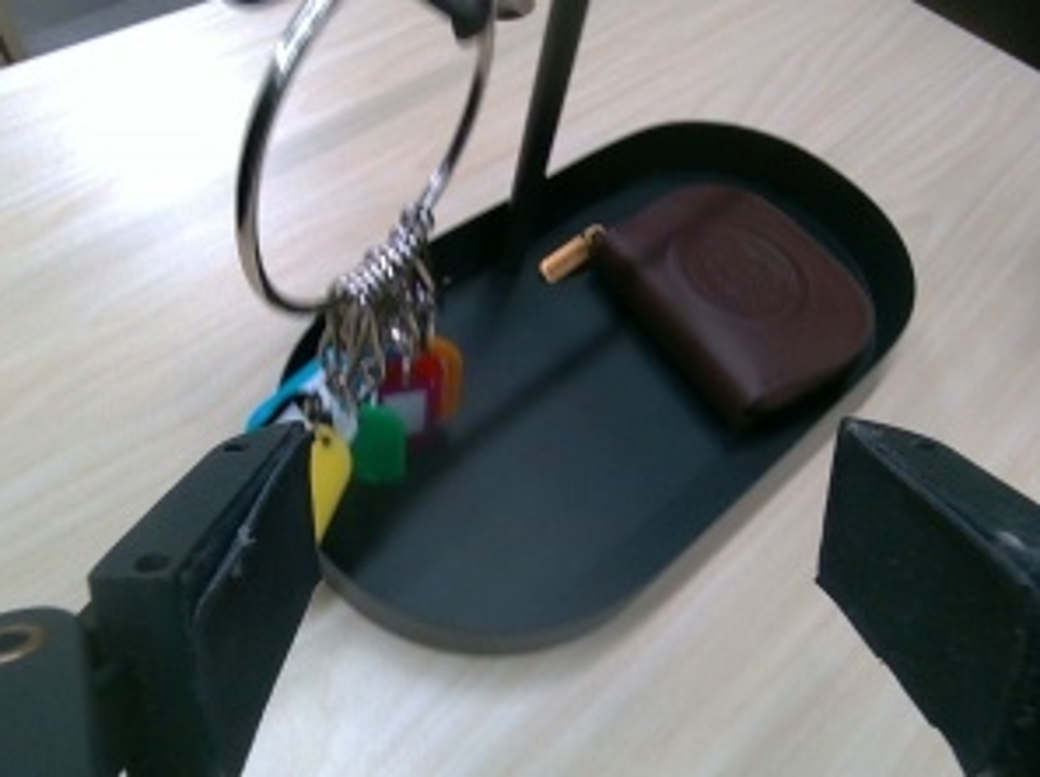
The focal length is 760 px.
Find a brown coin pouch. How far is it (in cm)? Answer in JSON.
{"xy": [751, 306], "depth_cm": 30.6}
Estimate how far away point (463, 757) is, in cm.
23.5
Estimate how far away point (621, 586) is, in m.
0.269
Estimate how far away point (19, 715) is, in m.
0.056
